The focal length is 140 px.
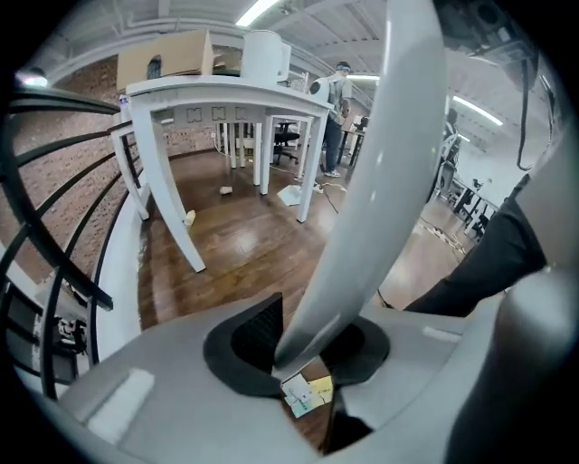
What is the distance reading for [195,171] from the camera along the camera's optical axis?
1.642m

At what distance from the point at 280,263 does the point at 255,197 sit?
0.748 m

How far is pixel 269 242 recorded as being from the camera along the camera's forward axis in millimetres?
831

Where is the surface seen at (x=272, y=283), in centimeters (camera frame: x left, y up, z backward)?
(8.7, -27.2, -63.1)

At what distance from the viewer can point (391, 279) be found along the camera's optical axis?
712 millimetres

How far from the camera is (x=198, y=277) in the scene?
0.588 m

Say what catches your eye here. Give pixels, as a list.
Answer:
- long white handle (381, 180)

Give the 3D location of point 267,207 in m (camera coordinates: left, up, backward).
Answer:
(0.194, 0.159, -1.116)

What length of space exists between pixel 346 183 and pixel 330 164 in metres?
0.435

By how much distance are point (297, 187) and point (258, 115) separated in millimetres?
749

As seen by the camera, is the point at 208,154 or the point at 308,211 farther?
the point at 208,154

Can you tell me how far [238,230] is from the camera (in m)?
0.874

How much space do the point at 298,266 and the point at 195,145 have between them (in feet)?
10.878

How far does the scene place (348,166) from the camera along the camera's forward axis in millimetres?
2853

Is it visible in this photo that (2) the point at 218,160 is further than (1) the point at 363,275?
Yes

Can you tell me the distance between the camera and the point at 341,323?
62 mm

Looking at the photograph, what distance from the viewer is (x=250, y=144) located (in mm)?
2359
